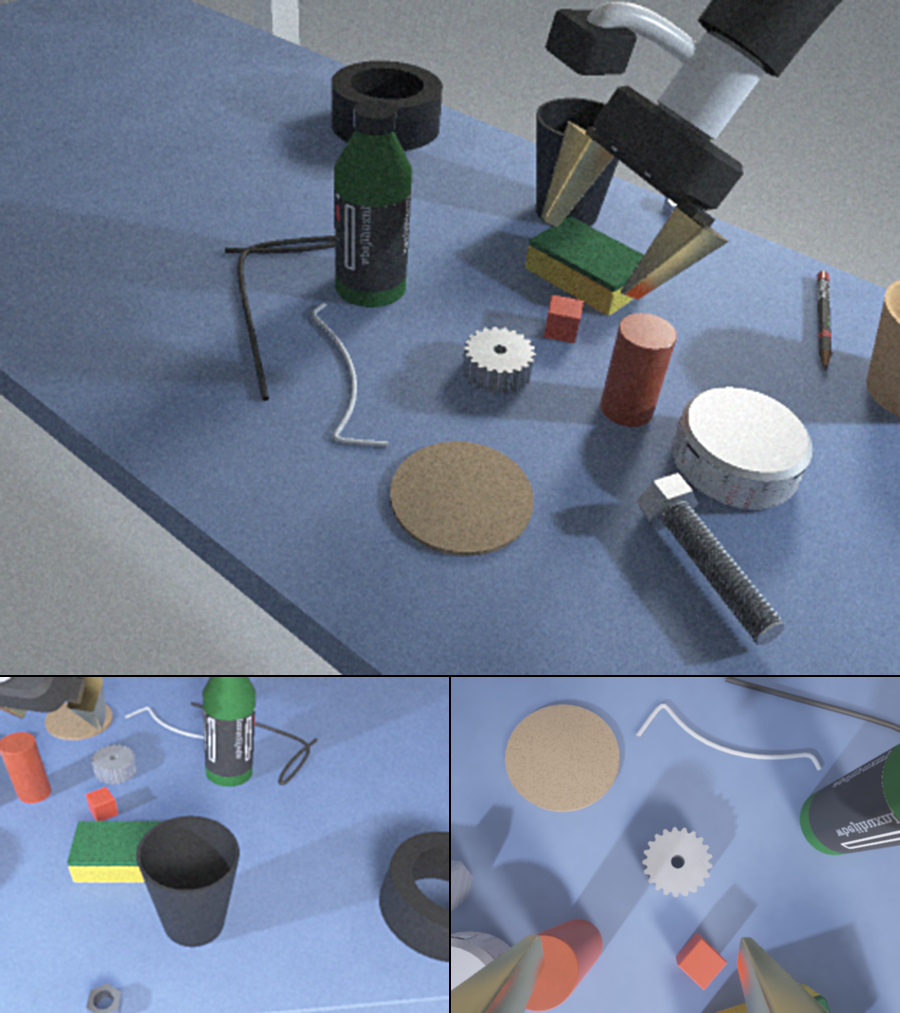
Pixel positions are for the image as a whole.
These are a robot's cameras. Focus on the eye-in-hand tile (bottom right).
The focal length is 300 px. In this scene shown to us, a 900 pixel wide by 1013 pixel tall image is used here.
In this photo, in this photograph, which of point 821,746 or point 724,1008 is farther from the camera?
point 821,746

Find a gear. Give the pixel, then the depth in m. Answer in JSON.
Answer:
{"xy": [690, 858], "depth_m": 0.219}

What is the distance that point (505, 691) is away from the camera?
24.9 centimetres

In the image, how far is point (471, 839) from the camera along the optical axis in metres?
0.23

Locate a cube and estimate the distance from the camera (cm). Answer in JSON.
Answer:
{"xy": [700, 961], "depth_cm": 20.6}

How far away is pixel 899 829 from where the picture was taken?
0.531 ft

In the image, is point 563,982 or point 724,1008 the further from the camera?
point 724,1008

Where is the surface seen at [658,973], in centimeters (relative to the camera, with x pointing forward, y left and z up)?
(22.7, 1.3, -9.8)

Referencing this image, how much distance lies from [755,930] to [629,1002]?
0.11 m

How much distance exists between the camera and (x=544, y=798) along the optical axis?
0.770ft

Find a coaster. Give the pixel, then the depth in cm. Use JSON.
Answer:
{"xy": [563, 758], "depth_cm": 24.0}

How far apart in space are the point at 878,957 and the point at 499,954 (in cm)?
28.6

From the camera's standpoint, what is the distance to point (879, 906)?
0.804 ft

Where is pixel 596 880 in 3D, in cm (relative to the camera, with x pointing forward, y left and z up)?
(23.3, 6.2, -2.8)

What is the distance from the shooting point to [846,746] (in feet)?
0.86

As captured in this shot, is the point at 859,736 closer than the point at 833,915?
No

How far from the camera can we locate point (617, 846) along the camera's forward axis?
0.24 meters

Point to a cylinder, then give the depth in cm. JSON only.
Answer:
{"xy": [564, 962], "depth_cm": 15.6}

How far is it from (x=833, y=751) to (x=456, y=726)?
0.32 metres

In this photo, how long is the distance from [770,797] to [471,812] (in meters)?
0.24

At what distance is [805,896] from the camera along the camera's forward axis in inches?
9.53
